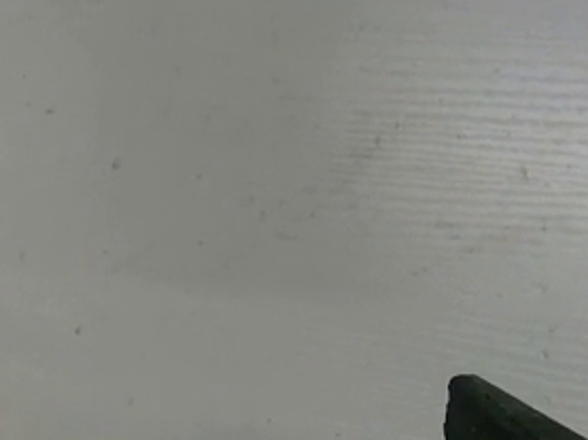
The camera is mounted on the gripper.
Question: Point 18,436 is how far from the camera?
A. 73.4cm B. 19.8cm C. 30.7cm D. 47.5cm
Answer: C

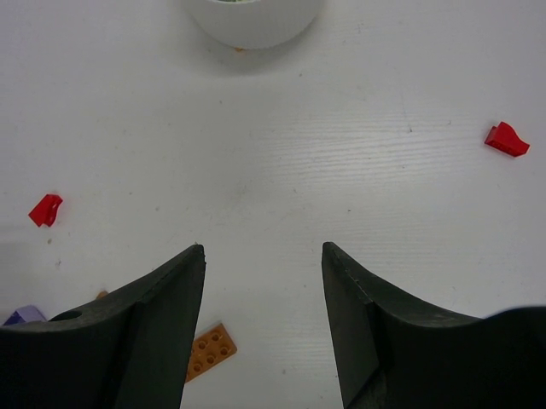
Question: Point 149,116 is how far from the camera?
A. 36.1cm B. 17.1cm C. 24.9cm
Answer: A

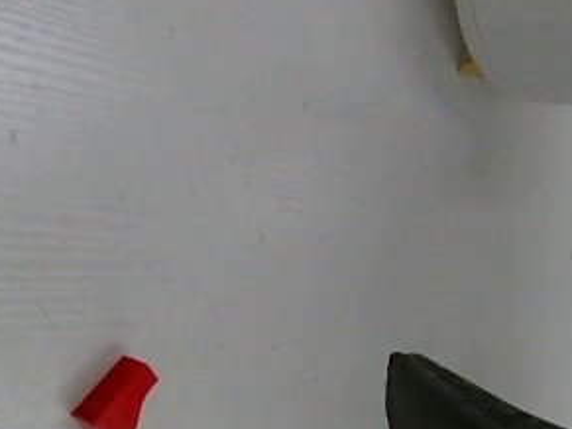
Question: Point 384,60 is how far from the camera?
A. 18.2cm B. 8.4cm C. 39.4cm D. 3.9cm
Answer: C

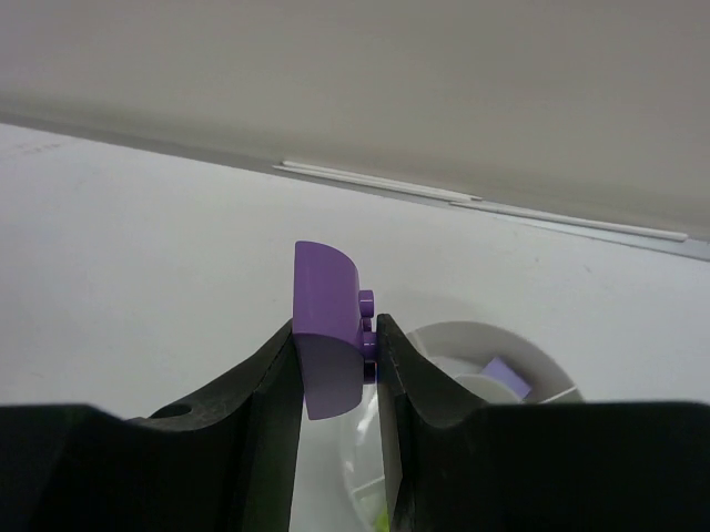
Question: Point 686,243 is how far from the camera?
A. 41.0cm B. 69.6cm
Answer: A

